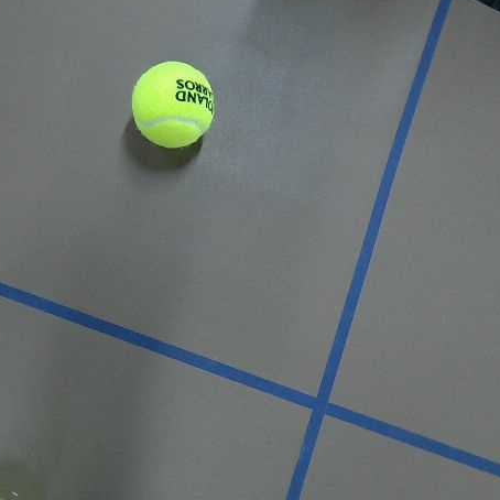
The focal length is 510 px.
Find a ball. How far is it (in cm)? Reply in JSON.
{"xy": [172, 95], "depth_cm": 38.9}
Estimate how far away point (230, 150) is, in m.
0.450
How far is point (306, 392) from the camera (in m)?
0.416
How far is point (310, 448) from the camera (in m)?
0.408
